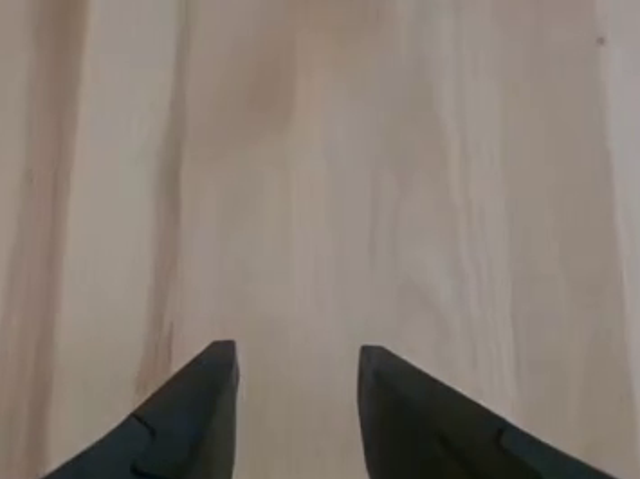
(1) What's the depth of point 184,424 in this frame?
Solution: 2.7 in
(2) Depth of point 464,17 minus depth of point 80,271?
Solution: 2.0 in
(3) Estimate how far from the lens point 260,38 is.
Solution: 10.5 in
